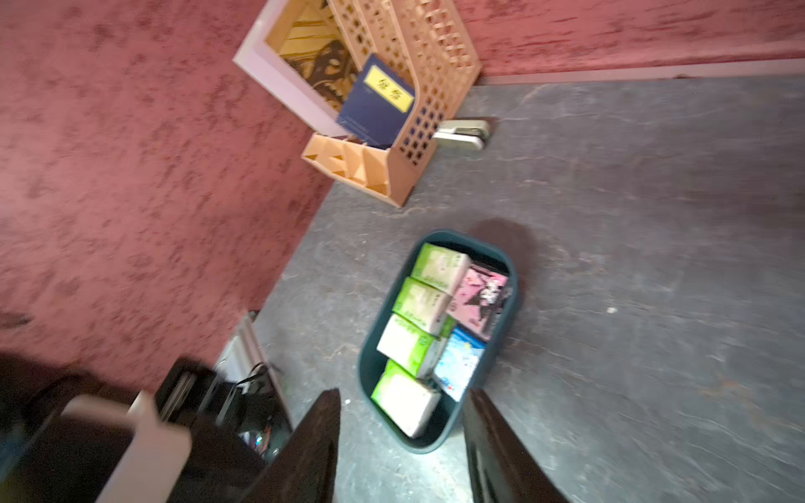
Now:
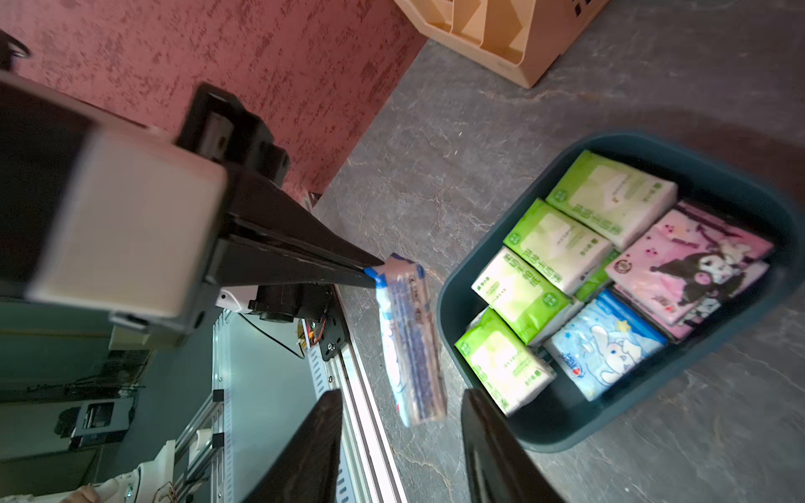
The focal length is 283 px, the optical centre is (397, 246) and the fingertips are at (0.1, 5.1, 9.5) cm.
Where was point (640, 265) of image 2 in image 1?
[460, 303]
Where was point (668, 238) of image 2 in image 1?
[469, 284]
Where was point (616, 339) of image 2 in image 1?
[465, 355]
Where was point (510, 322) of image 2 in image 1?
[403, 365]
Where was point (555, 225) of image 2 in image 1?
[418, 291]
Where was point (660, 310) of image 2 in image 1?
[473, 327]
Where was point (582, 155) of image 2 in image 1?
[424, 246]
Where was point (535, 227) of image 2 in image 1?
[408, 295]
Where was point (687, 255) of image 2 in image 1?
[477, 291]
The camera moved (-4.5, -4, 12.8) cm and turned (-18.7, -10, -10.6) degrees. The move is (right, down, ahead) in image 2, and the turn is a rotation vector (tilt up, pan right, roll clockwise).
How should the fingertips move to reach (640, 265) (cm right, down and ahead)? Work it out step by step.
Match in image 1: (460, 303)
Lens distortion: small
With the camera's turn undone = (460, 303) rotated by (18.7, 10, 10.6) degrees = (509, 226)
Disparity in x = 509 - 640 = -131 px
Pixels from centre = 509 - 397 = 112 px
Depth = (focal length · move right - pixels from centre · move ahead) / disparity = (283 · (-4.5) - 112 · 12.8) / (-131) = (-1273.5 - 1433.6) / (-131) = -2707.1 / (-131) = 20.7 cm
Right of the camera = (x - centre x) · depth / focal length = (640 - 397) · 20.7 / 283 = 17.8 cm
Down from the camera = (y - centre y) · depth / focal length = (265 - 246) · 20.7 / 283 = 1.4 cm
Offset = (right, down, depth) - fingertips = (17.8, 1.4, 20.7) - (0.1, 5.1, 9.5) = (17.7, -3.7, 11.2) cm
Between the fingers? no
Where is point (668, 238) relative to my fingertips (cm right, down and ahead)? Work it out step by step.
Match in image 1: (469, 284)
Lens distortion: small
With the camera's turn undone = (469, 284) rotated by (18.7, 10, 10.6) degrees = (525, 209)
Disparity in x = 525 - 668 = -143 px
Pixels from centre = 525 - 397 = 128 px
Depth = (focal length · move right - pixels from centre · move ahead) / disparity = (283 · (-4.5) - 128 · 12.8) / (-143) = (-1273.5 - 1638.4) / (-143) = -2911.9 / (-143) = 20.4 cm
Right of the camera ≈ 19.7 cm
Down from the camera ≈ -0.5 cm
Offset = (right, down, depth) - fingertips = (19.7, -0.5, 20.4) - (0.1, 5.1, 9.5) = (19.6, -5.6, 10.9) cm
Between the fingers? no
